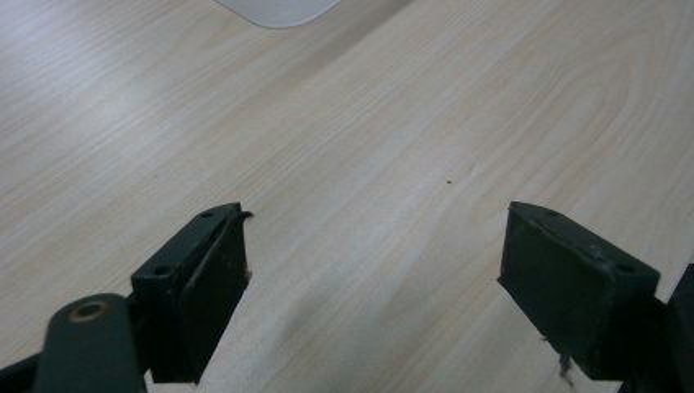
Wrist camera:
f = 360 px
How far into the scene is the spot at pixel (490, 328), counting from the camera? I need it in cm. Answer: ~11.9 centimetres
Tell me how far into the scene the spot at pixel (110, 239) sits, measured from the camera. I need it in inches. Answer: ~5.8 inches
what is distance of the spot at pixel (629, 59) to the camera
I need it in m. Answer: ~0.177 metres
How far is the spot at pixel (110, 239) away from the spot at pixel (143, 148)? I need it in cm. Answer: ~4.7 centimetres
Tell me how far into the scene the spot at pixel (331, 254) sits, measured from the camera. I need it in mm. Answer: ~136 millimetres
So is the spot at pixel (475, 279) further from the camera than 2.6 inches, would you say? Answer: yes
